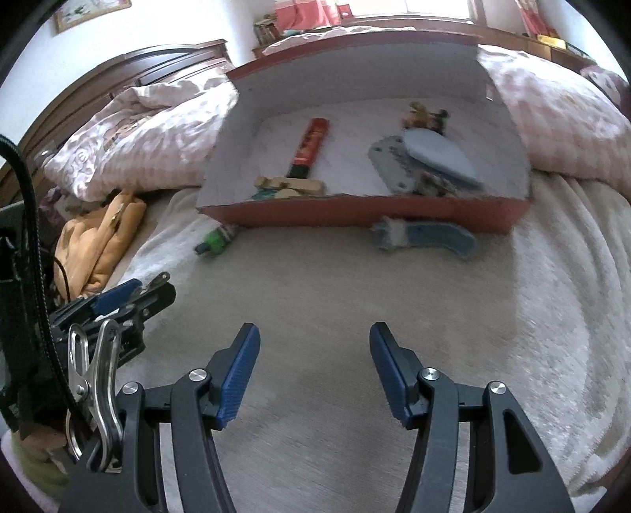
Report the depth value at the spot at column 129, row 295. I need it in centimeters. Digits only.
17.7

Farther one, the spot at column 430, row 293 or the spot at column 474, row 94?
spot at column 474, row 94

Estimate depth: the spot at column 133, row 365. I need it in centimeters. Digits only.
16.6

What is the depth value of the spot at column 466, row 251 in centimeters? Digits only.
14.1

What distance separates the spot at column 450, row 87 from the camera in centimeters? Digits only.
17.6

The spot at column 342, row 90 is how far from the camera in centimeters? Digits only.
22.1

